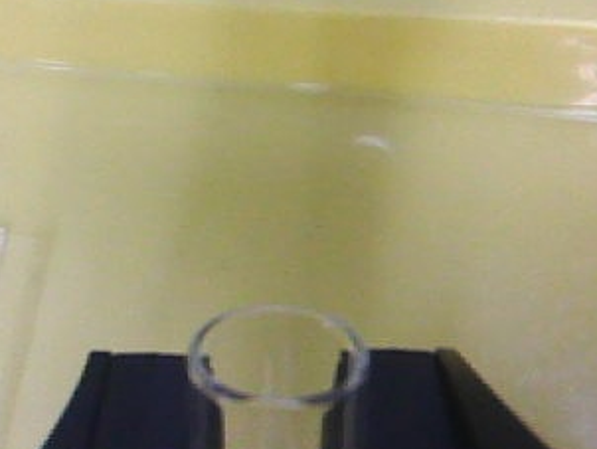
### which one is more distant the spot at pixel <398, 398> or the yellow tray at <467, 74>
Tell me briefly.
The yellow tray at <467, 74> is further.

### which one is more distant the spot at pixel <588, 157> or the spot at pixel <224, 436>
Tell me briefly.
The spot at pixel <588, 157> is further.

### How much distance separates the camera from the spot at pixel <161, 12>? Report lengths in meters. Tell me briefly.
0.223 m.

